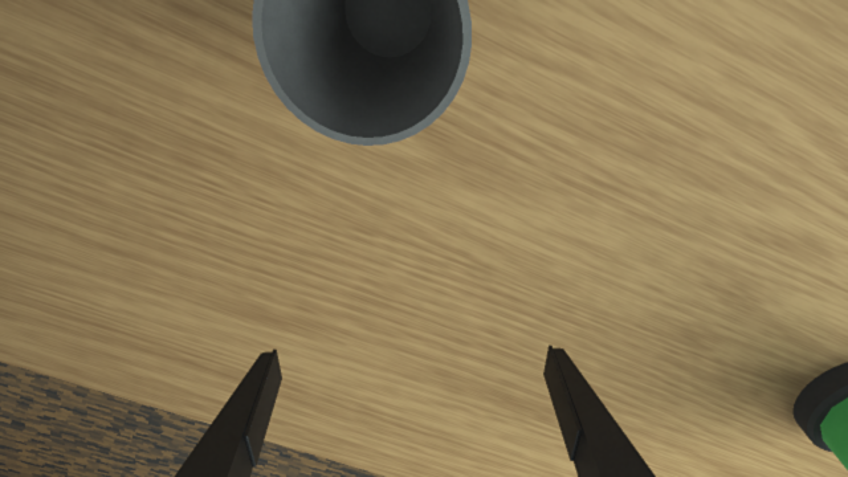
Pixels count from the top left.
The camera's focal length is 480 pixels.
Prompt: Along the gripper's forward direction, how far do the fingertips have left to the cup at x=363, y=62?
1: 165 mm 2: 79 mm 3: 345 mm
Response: 1

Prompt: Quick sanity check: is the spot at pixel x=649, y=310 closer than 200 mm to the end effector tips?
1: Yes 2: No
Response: 2

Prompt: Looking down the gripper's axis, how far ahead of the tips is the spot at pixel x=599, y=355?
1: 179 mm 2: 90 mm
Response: 1

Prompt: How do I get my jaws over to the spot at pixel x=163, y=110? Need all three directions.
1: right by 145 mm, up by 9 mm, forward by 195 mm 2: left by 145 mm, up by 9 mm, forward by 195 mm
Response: 2

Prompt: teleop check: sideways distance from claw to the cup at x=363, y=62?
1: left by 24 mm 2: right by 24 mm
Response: 1

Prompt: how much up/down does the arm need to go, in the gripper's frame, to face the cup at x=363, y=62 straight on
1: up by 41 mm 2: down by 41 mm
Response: 1

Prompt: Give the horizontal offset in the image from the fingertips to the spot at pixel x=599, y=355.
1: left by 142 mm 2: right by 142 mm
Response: 2

